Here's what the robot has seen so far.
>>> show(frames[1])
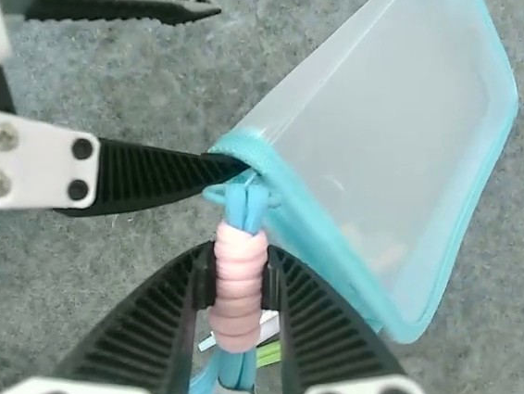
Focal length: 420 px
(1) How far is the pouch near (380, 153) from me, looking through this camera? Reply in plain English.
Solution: In this image, the depth of the pouch near (380, 153) is roughly 27.2cm.
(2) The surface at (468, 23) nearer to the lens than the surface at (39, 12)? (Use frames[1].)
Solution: no
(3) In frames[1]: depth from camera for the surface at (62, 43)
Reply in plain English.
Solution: Seen from the camera, the surface at (62, 43) lies at a depth of 24.9cm.
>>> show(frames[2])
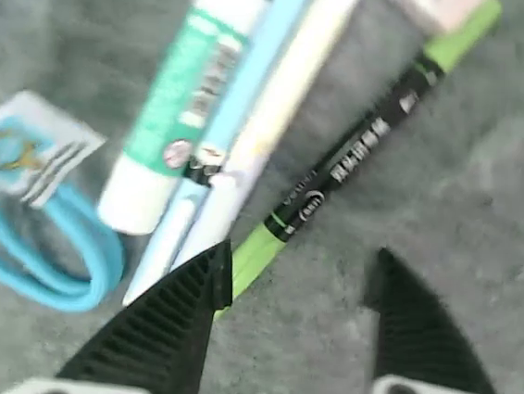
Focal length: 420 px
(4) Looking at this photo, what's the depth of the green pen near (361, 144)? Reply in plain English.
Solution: The scene depth at the green pen near (361, 144) is 14.3cm.
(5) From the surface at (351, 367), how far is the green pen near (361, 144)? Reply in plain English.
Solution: A string stretched from the surface at (351, 367) to the green pen near (361, 144) would measure 8.9cm.
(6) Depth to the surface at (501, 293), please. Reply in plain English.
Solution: In this image, the depth of the surface at (501, 293) is roughly 15.8cm.
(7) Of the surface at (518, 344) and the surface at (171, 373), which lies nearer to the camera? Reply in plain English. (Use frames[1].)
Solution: Measured from the camera, the closer of the surface at (518, 344) and the surface at (171, 373) is the surface at (171, 373).
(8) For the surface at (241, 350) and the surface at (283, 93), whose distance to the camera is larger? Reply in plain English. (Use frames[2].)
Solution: Ranking the surface at (241, 350) and the surface at (283, 93) by depth, the farther comes out as the surface at (241, 350).
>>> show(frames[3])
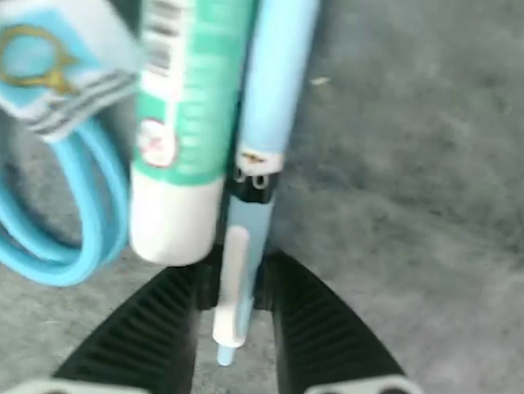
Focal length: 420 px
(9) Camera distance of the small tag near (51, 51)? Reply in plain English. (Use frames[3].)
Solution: The small tag near (51, 51) sits 7.8cm from the camera.
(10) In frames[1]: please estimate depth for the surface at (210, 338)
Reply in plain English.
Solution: The image puts the surface at (210, 338) at a depth of 27.2cm.
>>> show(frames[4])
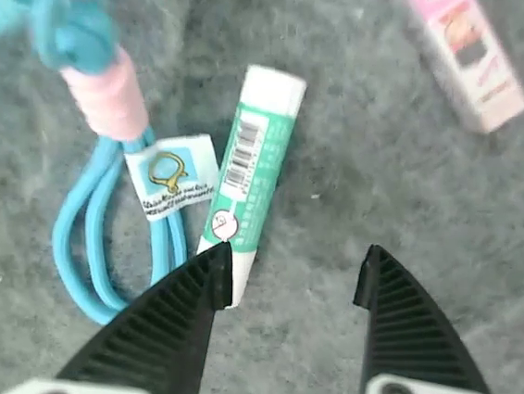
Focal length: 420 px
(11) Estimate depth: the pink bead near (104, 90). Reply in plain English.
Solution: The distance from the camera to the pink bead near (104, 90) is 10.1cm.
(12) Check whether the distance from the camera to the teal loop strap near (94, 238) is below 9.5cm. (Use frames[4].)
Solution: no
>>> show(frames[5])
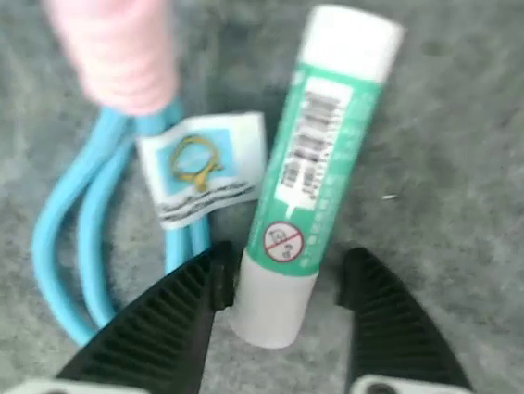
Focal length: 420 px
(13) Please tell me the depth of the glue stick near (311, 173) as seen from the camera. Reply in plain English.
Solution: From the viewpoint of this photo, the glue stick near (311, 173) is 9.5cm away.
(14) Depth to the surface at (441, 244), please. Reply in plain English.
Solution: Along the camera's viewing axis, the surface at (441, 244) is 11.7cm out.
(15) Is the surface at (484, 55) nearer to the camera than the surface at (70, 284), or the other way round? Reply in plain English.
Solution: Comparing the surface at (70, 284) and the surface at (484, 55), the smaller distance from the camera belongs to the surface at (484, 55).
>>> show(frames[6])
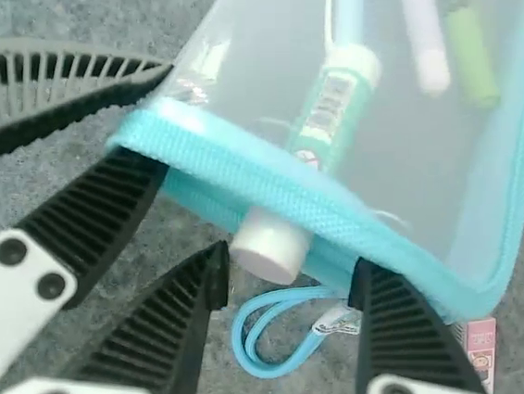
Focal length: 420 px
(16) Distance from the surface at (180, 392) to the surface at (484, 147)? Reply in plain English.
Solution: The vector from the surface at (484, 147) to the surface at (180, 392) has a length of 17.1cm.
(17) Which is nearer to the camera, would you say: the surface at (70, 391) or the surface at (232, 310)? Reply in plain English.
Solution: Looking at the surface at (70, 391) and the surface at (232, 310), the camera sits closer to the surface at (70, 391).
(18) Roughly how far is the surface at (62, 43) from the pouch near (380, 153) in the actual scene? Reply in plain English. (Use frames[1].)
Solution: The surface at (62, 43) and the pouch near (380, 153) sit about 20.7cm from each other.
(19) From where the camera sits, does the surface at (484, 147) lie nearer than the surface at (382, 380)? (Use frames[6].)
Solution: no
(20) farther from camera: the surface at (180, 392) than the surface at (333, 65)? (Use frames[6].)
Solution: no
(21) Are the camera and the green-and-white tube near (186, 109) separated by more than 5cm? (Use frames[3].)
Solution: yes
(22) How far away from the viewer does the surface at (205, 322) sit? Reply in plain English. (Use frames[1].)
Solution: The surface at (205, 322) sits 27.5cm from the camera.
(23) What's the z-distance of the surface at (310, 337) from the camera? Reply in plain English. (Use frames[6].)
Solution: The range from the camera to the surface at (310, 337) is 23.0cm.
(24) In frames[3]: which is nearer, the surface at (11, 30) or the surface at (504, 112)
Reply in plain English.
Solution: Measured from the camera, the closer of the surface at (11, 30) and the surface at (504, 112) is the surface at (11, 30).
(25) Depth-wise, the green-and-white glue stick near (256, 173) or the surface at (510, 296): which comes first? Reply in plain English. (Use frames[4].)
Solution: Measured from the camera, the closer of the green-and-white glue stick near (256, 173) and the surface at (510, 296) is the green-and-white glue stick near (256, 173).
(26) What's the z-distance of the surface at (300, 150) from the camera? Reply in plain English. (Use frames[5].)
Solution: In camera coordinates, the surface at (300, 150) has a depth of 9.4cm.
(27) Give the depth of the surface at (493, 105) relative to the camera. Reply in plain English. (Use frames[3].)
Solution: The distance from the camera to the surface at (493, 105) comes out to 9.2cm.
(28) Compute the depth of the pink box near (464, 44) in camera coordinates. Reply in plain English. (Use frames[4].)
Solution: The pink box near (464, 44) appears at a camera distance of 13.0cm.
